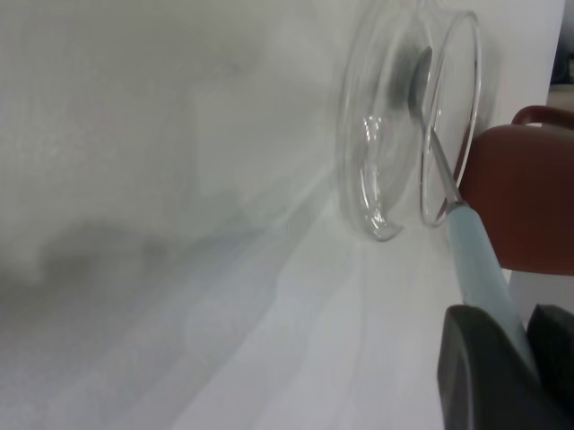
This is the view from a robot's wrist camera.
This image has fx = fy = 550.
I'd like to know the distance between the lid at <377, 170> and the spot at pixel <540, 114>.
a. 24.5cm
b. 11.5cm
a.
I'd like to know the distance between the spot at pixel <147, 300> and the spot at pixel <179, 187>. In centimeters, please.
2.3cm
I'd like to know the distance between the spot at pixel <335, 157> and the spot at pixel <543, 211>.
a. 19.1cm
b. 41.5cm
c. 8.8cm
a.
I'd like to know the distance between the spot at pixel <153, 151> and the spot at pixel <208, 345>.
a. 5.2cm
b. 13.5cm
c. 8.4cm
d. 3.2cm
a.
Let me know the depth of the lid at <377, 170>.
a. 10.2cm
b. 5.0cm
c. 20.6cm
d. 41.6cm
c.
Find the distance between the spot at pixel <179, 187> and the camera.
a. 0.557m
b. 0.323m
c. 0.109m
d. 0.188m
c.
